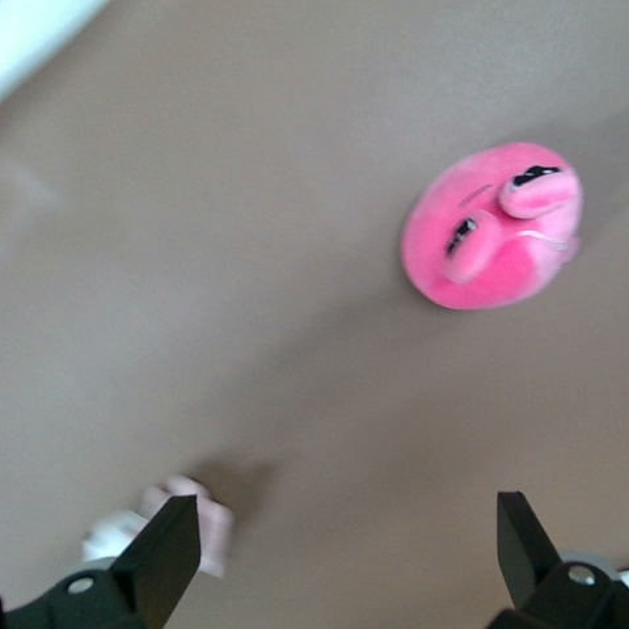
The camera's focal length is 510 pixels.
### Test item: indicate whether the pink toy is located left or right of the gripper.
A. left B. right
B

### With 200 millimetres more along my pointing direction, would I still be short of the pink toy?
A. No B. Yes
B

